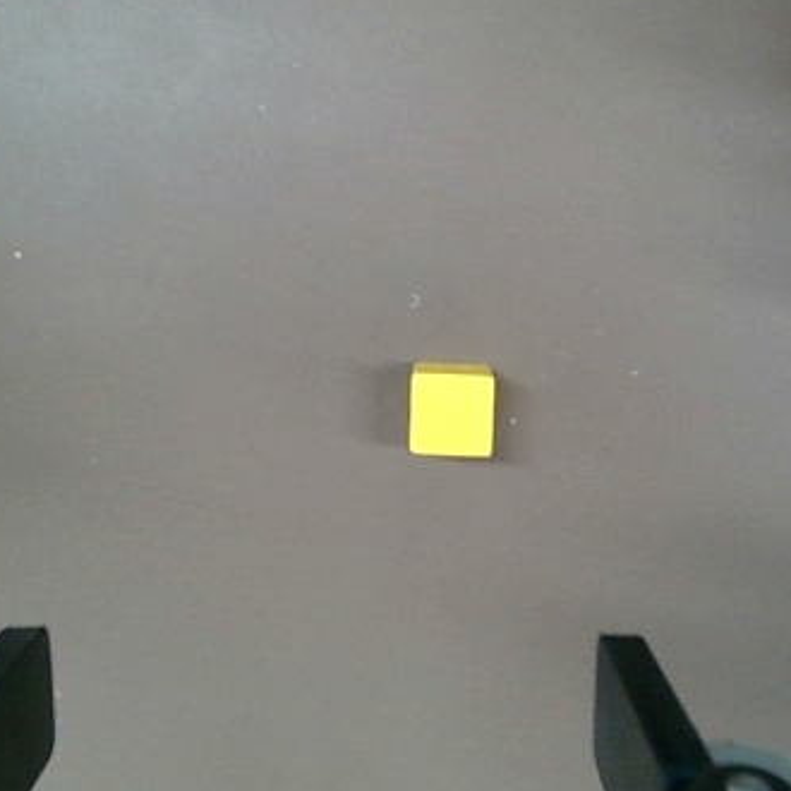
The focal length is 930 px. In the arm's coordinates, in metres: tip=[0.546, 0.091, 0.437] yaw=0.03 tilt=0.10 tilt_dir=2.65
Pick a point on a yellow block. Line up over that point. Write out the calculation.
Yellow block: pixel (449, 394)
Going straight down, the gripper lands at: (429, 369)
Offset right in the image ≈ 0.013 m
Offset up in the image ≈ -0.013 m
Image right, in the arm's axes = (cos(yaw), sin(yaw)) = (cos(0.03), sin(0.03)) = (1.000, 0.030)
Image up, in the arm's axes = (-sin(yaw), cos(yaw)) = (-0.030, 1.000)
Move = offset right · image right + offset up · image up = 0.013 · (1.000, 0.030) + (-0.013) · (-0.030, 1.000) = (0.013, -0.013) m
Goal = tip + move = (0.546, 0.091) + (0.013, -0.013) = (0.559, 0.078) m
Length of the move = √(0.013² + (-0.013)²) = 0.018 m
Lined up before the move (within 0.02 m)? 0.018 < 0.02, so yes
